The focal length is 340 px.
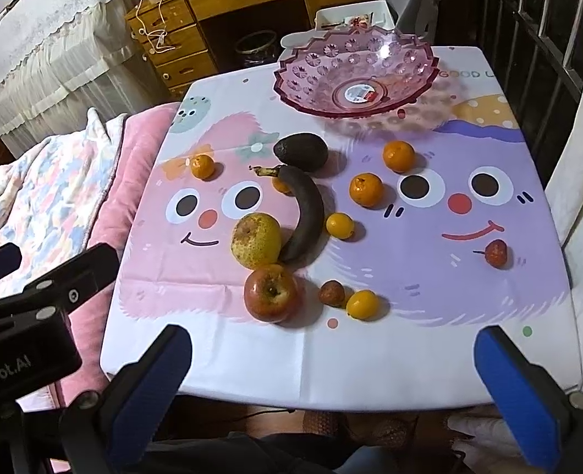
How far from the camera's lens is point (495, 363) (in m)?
0.093

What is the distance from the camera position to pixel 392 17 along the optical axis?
83.8 centimetres

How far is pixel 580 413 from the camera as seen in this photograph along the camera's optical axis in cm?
5.4

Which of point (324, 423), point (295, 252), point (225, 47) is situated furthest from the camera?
point (225, 47)

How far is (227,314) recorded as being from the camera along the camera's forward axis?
1.389ft

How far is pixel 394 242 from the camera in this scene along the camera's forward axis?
402 mm

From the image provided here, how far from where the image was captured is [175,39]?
4.314 ft

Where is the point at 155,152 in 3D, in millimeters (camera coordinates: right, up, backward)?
(-390, 232, -876)

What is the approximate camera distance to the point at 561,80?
40.6 cm

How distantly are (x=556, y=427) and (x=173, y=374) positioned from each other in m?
0.120

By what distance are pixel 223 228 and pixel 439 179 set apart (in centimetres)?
31.6

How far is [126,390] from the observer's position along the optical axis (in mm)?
83

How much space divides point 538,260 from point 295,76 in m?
0.489

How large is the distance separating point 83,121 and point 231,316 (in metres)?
1.818

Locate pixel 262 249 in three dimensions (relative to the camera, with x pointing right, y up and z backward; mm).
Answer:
(-35, -15, -393)

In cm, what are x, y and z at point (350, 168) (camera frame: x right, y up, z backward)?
(8.5, 10.0, -47.5)

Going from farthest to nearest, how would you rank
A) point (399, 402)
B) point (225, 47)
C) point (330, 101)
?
point (225, 47)
point (330, 101)
point (399, 402)

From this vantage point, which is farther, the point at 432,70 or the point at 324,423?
the point at 324,423

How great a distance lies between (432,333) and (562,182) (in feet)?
0.797

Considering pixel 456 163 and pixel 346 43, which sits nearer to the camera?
pixel 456 163

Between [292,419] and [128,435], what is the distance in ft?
3.334

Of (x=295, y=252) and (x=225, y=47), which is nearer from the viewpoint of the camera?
(x=295, y=252)

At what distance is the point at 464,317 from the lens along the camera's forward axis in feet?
1.096
